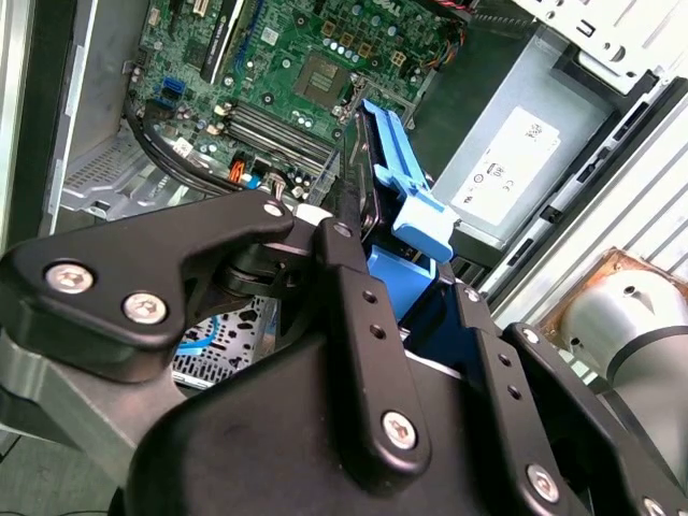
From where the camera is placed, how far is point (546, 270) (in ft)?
1.77

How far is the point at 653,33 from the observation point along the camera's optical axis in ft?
1.31

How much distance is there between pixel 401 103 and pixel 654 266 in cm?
39.7

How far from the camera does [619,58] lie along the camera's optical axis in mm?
250

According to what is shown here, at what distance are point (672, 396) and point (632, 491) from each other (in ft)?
1.52

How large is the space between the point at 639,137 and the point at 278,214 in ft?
0.90

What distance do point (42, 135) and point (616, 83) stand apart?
359mm

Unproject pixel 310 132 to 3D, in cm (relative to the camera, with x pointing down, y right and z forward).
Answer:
(-12.2, -3.2, 42.2)

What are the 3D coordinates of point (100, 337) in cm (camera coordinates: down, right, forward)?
(1.2, -3.5, 6.1)

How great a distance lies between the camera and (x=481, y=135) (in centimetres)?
28.7

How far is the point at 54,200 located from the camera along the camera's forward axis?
0.29 meters

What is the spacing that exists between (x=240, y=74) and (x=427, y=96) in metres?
0.18

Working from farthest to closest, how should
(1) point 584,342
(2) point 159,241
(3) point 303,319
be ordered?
(1) point 584,342 → (3) point 303,319 → (2) point 159,241

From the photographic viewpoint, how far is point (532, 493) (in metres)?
0.07

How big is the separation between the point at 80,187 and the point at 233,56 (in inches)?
6.47

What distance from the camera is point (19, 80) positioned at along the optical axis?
24.7 centimetres

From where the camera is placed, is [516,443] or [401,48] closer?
[516,443]

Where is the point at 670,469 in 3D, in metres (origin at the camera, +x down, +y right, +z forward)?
(0.220, 0.337, 0.434)

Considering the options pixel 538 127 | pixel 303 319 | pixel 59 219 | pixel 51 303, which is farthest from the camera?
pixel 59 219

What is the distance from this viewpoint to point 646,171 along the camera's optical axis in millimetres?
472

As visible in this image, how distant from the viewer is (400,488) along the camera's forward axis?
0.202ft

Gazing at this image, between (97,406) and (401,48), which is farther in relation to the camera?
(401,48)

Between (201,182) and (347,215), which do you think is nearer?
(347,215)
